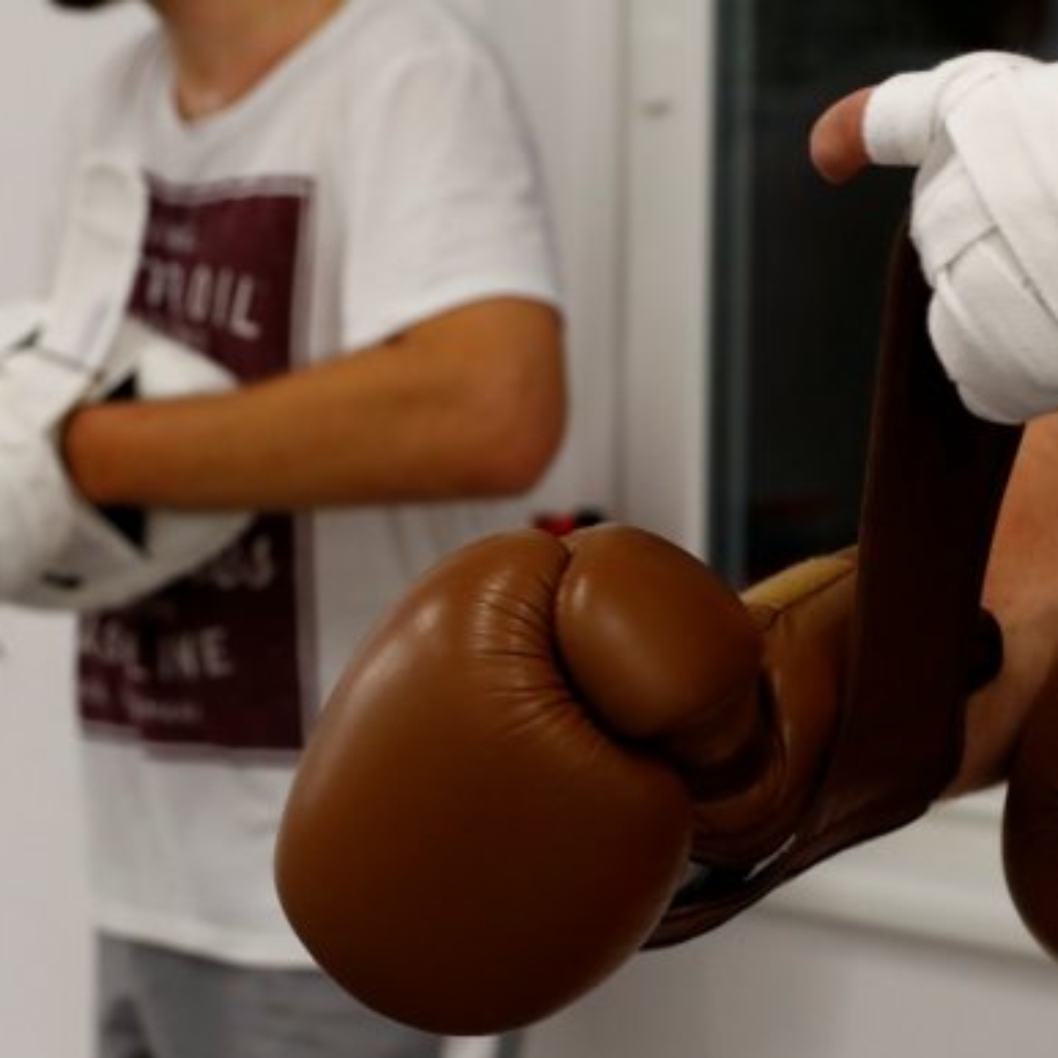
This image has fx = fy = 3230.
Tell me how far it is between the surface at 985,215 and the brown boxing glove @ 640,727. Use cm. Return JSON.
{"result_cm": 19.6}
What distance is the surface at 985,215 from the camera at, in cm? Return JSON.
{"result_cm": 102.5}
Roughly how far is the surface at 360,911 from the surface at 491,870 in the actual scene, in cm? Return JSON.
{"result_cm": 4.4}
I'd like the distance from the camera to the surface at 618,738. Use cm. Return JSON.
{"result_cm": 101.9}
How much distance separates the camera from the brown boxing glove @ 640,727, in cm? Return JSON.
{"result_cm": 101.1}
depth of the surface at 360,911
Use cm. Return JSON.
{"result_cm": 100.6}
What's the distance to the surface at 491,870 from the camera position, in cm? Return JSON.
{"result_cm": 99.9}
